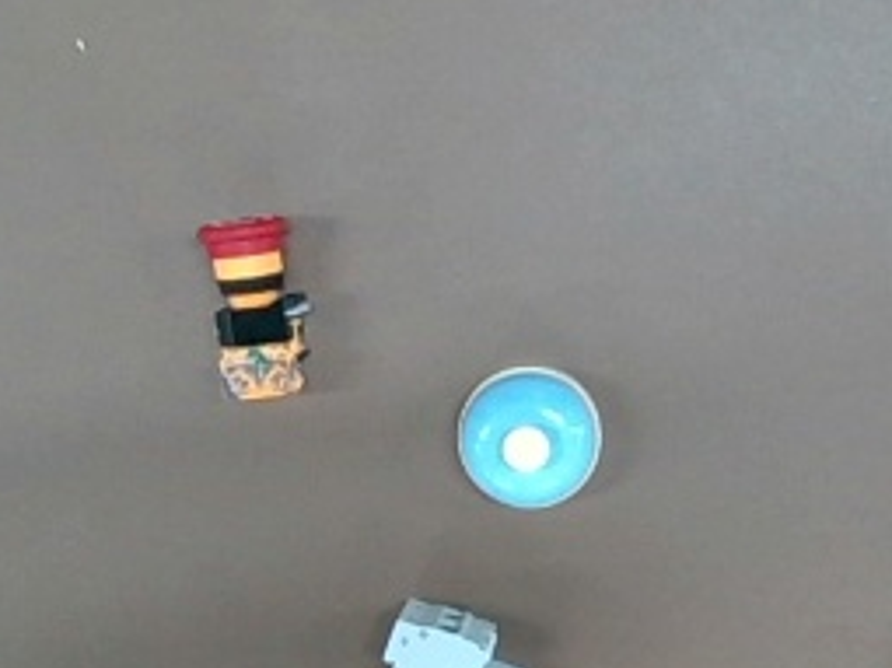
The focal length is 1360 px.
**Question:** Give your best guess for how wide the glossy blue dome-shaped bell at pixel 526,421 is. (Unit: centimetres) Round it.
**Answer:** 6

